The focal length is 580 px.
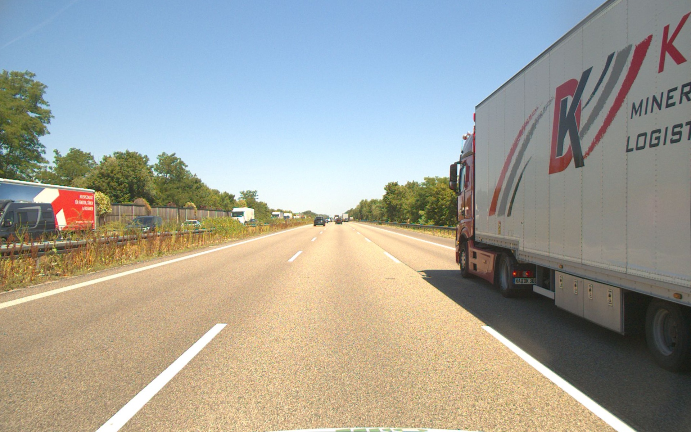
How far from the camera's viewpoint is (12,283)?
1165 centimetres

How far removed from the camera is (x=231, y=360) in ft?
19.7

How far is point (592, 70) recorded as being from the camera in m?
7.49

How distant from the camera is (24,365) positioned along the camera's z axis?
18.6 feet

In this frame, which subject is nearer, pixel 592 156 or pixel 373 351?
pixel 373 351

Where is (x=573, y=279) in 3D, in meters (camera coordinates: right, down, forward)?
(3.34, 0.96, 8.73)

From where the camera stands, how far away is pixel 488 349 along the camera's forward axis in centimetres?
662

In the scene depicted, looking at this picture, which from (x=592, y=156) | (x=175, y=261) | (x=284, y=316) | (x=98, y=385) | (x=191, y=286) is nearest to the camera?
(x=98, y=385)

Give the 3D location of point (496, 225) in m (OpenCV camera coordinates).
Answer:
(3.00, 0.25, 12.05)

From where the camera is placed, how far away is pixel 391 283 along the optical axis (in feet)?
43.0

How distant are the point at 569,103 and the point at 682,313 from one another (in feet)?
11.6

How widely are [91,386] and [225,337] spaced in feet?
7.08

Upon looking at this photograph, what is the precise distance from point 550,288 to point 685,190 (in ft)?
15.1

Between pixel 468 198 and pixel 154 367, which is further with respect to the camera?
pixel 468 198

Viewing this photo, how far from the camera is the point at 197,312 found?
8917 mm

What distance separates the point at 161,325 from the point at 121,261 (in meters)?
11.0

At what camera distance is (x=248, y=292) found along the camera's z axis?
1123 cm

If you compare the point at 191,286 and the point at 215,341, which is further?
the point at 191,286

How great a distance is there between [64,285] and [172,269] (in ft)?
13.5

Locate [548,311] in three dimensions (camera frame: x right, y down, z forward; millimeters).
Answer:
(3195, 1519, 9404)

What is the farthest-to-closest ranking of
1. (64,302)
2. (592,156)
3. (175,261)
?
(175,261), (64,302), (592,156)

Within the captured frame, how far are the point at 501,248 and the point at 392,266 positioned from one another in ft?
17.9

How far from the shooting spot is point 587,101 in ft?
24.8
